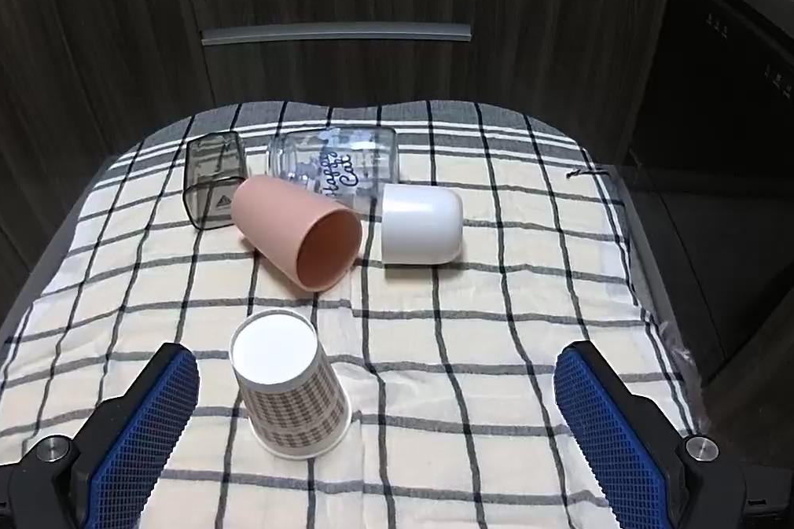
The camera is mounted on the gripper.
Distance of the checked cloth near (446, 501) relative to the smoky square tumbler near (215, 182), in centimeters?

Roughly 33.3 cm in a straight line.

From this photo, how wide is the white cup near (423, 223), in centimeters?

roughly 6.7 cm

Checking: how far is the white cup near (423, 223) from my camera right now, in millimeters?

About 382 mm.

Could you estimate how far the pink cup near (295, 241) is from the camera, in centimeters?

Maybe 36.2 cm.

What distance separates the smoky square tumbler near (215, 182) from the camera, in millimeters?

I'd estimate 433 mm.

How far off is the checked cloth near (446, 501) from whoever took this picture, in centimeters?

27.0 cm.

